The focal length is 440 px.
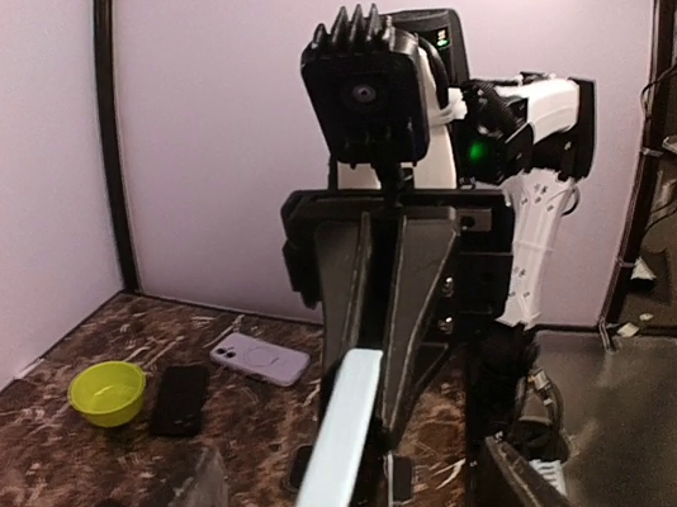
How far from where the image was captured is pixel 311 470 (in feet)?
0.302

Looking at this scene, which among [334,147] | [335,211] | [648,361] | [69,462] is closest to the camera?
[334,147]

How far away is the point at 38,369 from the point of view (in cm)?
61.2

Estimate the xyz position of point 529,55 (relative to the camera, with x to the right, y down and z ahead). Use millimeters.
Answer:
(299, -309, 588)

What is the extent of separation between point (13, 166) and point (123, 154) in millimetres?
275

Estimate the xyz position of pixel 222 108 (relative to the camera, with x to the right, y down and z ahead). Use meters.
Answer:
(-0.211, -0.262, 0.742)

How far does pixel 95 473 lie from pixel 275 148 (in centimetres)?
59.0

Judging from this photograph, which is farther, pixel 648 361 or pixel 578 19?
pixel 648 361

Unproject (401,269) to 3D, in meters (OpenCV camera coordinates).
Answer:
(0.022, 0.006, 0.150)

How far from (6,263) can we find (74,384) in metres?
0.260

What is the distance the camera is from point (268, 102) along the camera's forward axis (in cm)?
71.9

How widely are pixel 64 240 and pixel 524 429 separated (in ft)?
2.785

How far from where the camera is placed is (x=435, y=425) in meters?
0.556

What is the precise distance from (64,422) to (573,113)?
77.1 centimetres

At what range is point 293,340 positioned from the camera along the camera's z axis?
2.422 feet

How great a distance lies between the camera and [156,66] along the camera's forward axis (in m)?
0.737

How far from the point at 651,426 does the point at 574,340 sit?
0.240 metres

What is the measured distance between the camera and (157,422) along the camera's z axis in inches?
21.13

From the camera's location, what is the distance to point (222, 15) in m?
0.671

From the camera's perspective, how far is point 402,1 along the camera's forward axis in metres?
0.600

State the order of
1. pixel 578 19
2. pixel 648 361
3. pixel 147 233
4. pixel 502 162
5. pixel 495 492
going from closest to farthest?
pixel 495 492 < pixel 502 162 < pixel 578 19 < pixel 648 361 < pixel 147 233

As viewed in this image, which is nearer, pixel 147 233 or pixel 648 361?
pixel 648 361

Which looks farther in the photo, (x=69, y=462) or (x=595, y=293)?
(x=595, y=293)
